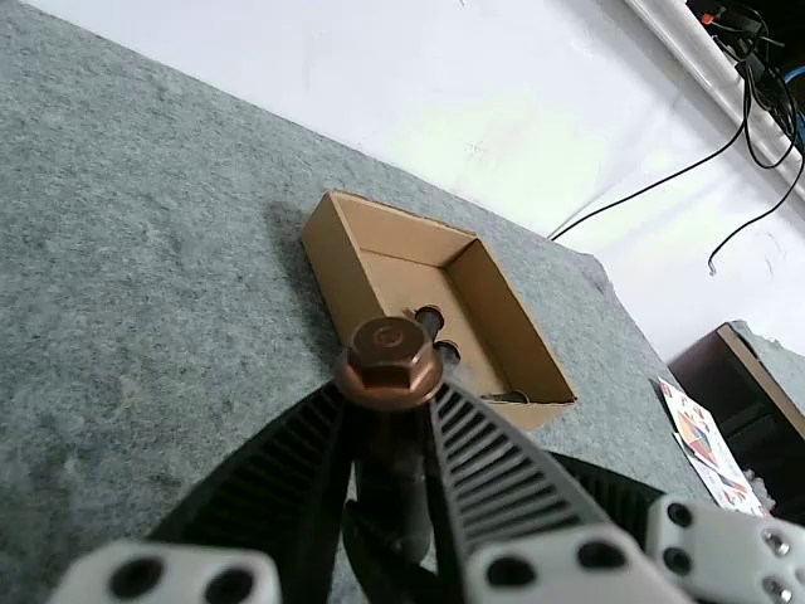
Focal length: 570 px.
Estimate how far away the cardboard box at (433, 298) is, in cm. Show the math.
Real size ≈ 18.9 cm
Endpoints: (302, 235), (555, 358)
Apparent size = √((555 - 302)² + (358 - 235)²) = 281 px
Distance from the camera = focal length × real size / apparent size = 570 × 18.9 / 281 = 38.3 cm
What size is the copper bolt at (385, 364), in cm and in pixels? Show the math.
Real size ≈ 2.1 cm
Endpoints: (337, 364), (440, 364)
Apparent size = 440 - 337 = 103 px
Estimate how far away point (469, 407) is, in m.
0.104
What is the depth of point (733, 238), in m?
0.875
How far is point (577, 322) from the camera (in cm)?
58.1
